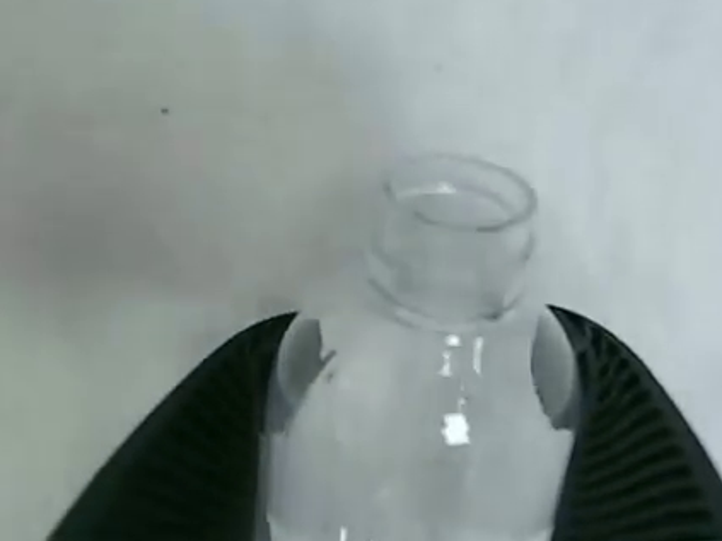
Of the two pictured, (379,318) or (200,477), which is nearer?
(200,477)

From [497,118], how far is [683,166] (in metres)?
0.034

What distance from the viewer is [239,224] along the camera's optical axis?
5.66 inches

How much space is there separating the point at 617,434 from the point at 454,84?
0.064m

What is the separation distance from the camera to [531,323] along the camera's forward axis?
0.138m

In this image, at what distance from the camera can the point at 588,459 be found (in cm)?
9.8

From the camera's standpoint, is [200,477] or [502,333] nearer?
[200,477]

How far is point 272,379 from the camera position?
119 mm

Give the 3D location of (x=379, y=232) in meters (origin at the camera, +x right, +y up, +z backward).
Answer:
(0.003, 0.007, -0.137)

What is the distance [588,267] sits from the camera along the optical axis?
5.43 inches

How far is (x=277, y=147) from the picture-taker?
13.7 centimetres

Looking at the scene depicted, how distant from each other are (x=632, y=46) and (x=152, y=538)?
0.103 metres

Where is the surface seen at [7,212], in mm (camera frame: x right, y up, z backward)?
(-64, 11, -148)

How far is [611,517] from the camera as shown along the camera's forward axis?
0.291 feet

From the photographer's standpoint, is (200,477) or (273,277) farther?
(273,277)

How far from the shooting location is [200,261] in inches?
5.81

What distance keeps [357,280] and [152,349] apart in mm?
45

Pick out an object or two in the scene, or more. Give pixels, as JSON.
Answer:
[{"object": "uncapped clear bottle", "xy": [448, 422]}]
